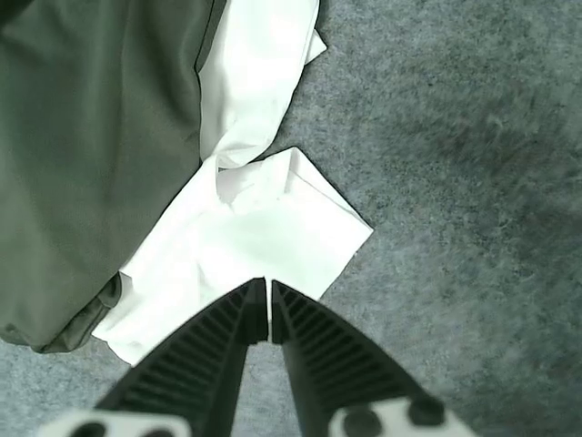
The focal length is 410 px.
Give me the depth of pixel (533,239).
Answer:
23.7 cm
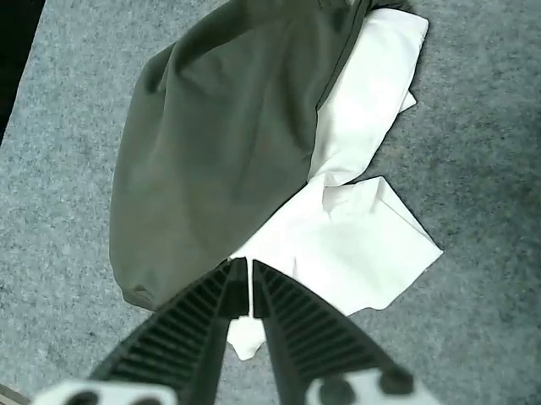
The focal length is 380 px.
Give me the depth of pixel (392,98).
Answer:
26.8 cm
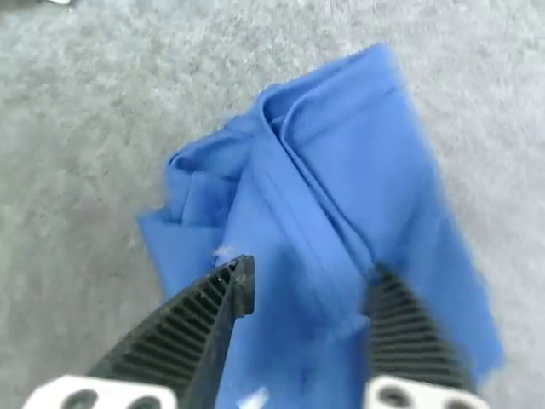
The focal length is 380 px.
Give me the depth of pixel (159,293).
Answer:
17.6 cm
